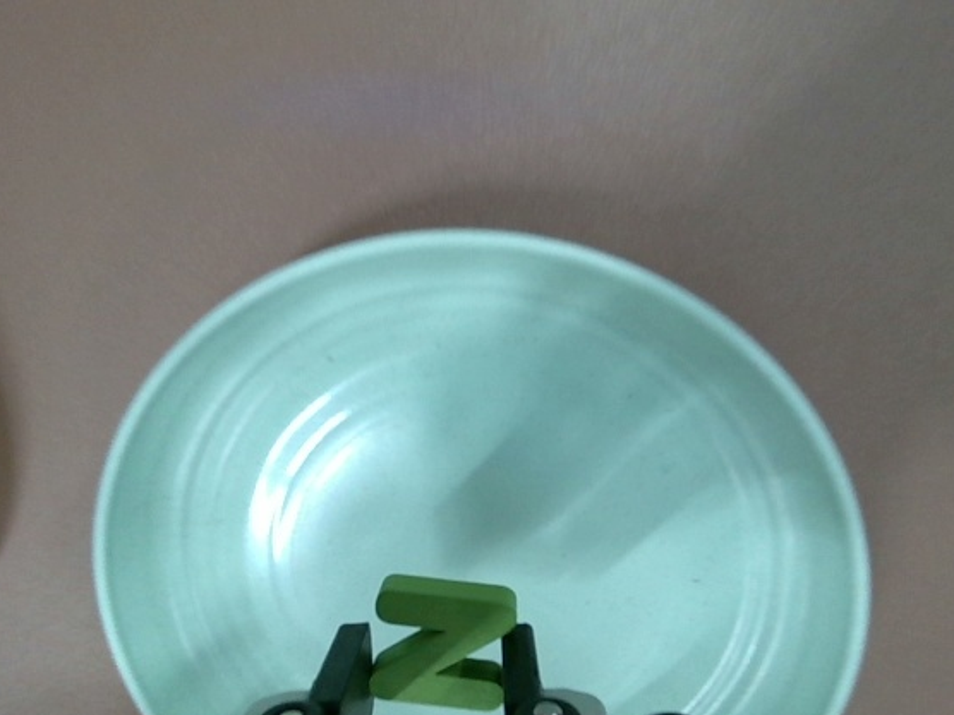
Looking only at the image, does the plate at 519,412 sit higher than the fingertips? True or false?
True.
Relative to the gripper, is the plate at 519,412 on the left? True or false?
False.
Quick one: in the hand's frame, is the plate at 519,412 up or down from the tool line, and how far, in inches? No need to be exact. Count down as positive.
-2
